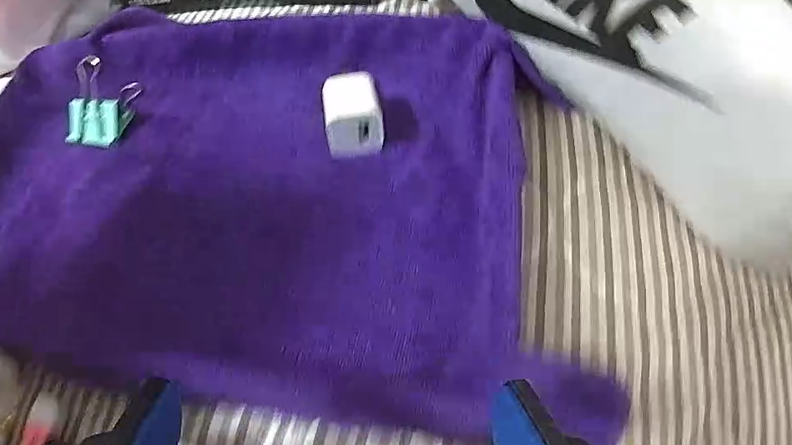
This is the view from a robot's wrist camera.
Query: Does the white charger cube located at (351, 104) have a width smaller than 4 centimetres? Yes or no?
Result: Yes
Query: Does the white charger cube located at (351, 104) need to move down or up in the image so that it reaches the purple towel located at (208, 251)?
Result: Down
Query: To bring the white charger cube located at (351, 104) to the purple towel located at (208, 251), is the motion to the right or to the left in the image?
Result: Left
